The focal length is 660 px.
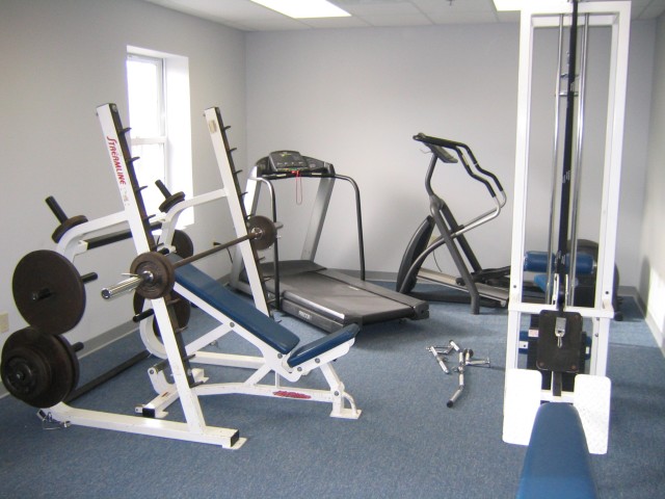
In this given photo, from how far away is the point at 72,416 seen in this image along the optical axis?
3.32m

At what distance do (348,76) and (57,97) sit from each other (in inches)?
120

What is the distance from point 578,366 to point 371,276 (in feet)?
13.2

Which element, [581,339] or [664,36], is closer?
[581,339]

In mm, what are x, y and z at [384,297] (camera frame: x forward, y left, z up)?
(5172, -410, -378)

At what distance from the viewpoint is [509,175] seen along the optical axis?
609 cm

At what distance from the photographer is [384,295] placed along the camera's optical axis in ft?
17.1

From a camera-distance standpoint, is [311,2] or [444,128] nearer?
[311,2]

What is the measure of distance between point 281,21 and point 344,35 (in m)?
0.75

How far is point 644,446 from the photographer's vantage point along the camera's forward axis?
10.3ft

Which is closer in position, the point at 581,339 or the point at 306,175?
the point at 581,339

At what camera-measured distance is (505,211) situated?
618 centimetres

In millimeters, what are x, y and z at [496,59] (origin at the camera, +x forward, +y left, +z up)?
(5961, -1475, 1709)

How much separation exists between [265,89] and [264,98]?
82 mm

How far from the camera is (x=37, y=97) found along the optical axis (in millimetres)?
3865

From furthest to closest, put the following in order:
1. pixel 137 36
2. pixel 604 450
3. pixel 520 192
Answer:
pixel 137 36, pixel 520 192, pixel 604 450

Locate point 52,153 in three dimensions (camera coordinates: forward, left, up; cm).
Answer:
(401, 170, 58)

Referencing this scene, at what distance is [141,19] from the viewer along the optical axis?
15.9 feet

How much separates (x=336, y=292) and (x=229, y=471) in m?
2.49

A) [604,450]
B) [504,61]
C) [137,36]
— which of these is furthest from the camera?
[504,61]

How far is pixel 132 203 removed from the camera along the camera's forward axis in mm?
2998

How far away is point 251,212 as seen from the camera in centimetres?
556

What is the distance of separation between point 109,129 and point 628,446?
2.82 metres
